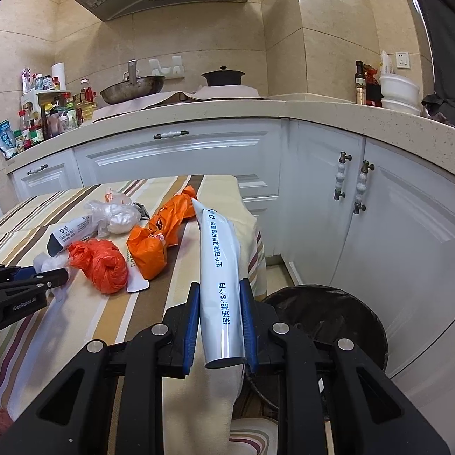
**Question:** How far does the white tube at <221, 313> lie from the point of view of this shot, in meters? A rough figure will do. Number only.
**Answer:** 0.10

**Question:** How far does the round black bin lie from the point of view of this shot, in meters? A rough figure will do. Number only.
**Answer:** 0.39

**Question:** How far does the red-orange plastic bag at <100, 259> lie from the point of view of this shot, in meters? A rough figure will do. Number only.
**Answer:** 0.18

